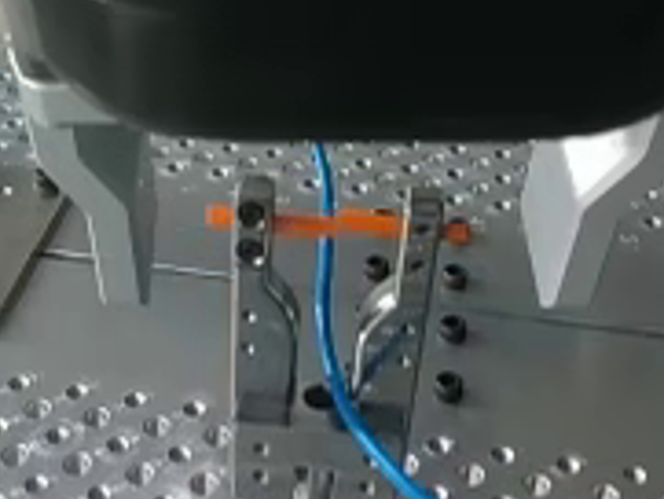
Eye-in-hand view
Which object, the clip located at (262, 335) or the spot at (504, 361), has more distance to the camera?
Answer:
Probably the spot at (504, 361).
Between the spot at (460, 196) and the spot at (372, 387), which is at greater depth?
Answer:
The spot at (460, 196) sits farther back.
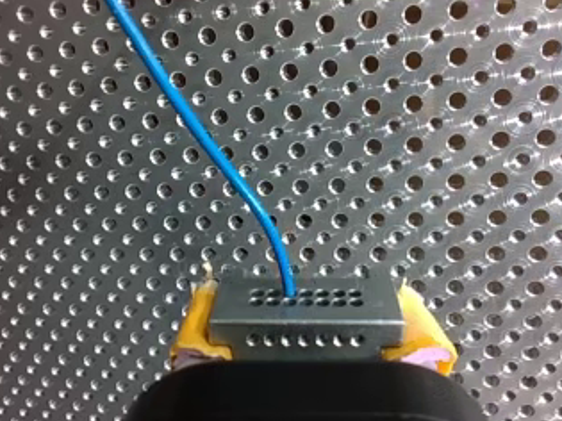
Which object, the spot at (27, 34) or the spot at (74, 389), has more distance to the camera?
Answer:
Probably the spot at (74, 389).
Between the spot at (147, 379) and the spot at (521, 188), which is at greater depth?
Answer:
The spot at (147, 379) sits farther back.
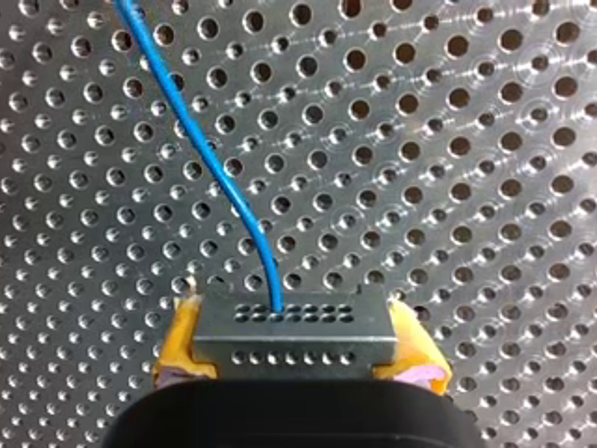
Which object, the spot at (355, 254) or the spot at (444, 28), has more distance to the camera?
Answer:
Probably the spot at (355, 254).
